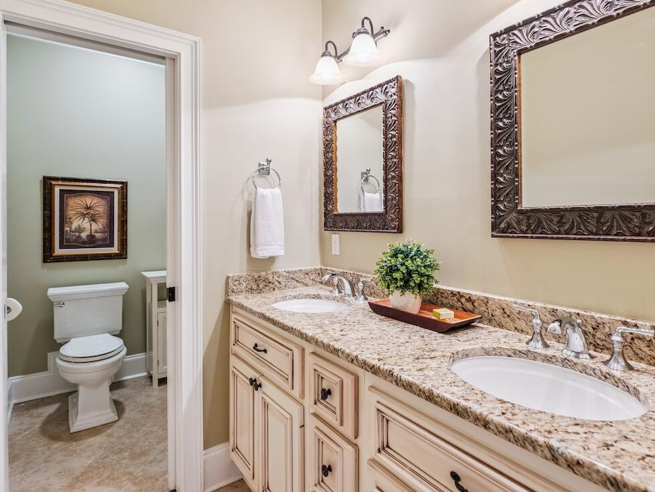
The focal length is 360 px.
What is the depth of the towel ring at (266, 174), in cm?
179.5
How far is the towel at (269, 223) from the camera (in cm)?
178.7
